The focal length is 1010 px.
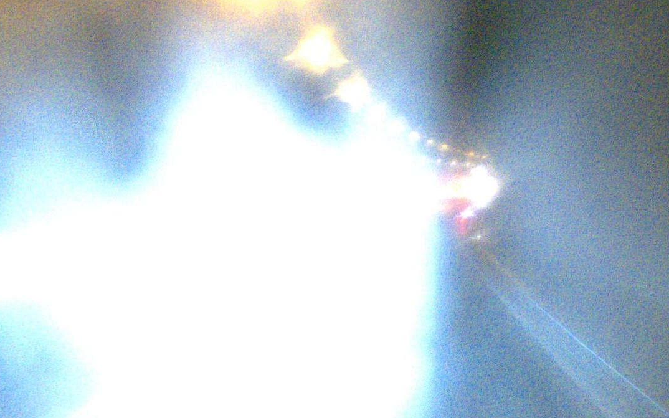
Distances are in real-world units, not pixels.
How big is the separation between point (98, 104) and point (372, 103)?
2079 centimetres

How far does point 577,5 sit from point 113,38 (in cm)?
1128

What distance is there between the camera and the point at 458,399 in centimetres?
750

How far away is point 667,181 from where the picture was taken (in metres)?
12.0

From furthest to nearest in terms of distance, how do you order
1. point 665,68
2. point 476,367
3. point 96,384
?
1. point 665,68
2. point 476,367
3. point 96,384

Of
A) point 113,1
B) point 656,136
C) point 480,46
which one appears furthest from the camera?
point 480,46

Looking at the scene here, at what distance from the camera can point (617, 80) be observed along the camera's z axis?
14.6 metres

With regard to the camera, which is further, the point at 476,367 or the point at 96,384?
the point at 476,367

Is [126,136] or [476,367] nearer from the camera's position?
[476,367]

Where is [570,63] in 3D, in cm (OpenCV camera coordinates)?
(428, -251, 1801)

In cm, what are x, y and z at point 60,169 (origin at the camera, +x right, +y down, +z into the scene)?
(-578, -79, 2169)

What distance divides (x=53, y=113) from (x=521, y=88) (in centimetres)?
1203

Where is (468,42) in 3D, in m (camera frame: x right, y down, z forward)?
(3.42, -4.04, 25.37)

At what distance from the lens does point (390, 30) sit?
23.9 m

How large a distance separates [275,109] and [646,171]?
1256 inches

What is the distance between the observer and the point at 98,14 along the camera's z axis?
20.8 metres

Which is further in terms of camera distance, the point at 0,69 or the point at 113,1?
the point at 113,1

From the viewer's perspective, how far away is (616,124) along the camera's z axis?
48.4 feet

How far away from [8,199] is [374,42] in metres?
11.0

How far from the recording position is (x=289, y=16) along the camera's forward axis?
20887mm

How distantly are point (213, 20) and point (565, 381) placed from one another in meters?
15.8

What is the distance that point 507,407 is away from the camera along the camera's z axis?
7.25 metres

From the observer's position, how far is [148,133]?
92.0ft
